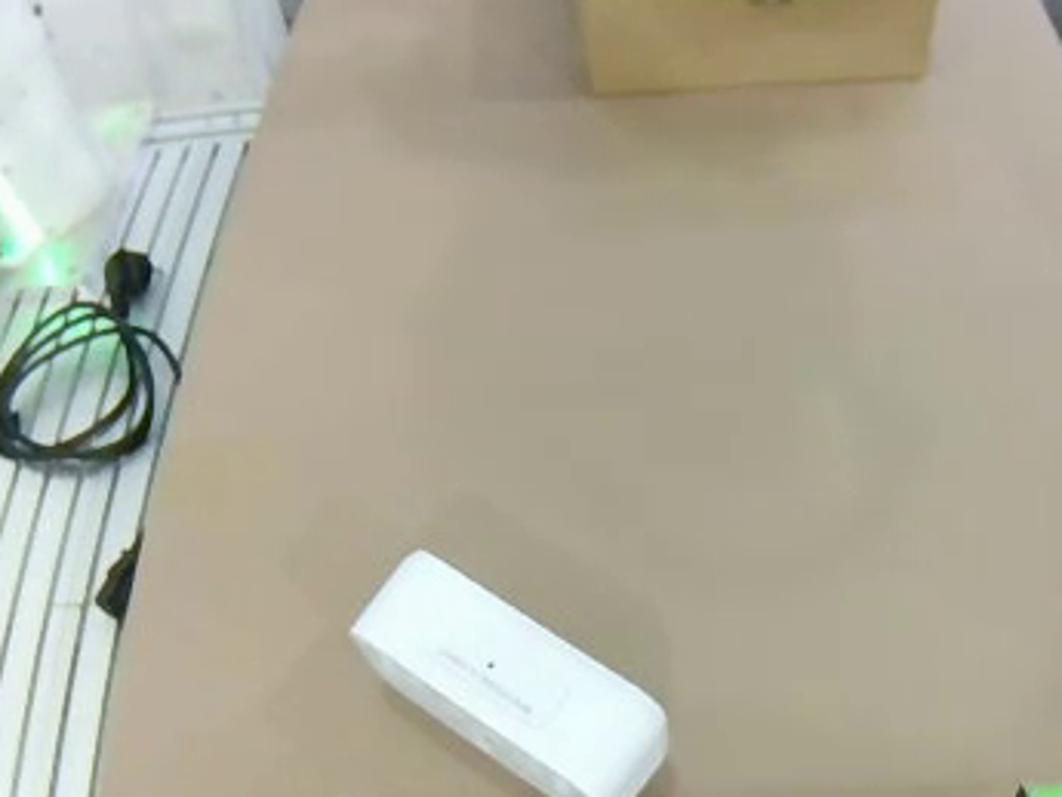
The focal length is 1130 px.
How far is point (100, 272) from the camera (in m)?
0.83
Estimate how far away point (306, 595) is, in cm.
53.9
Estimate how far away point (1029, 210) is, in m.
0.69
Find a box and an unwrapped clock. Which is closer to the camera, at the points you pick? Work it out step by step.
Box: pixel (752, 20), depth ~ 70.4 cm
Unwrapped clock: pixel (512, 690), depth ~ 43.8 cm
Comparison: 43.8 < 70.4
Closer: unwrapped clock
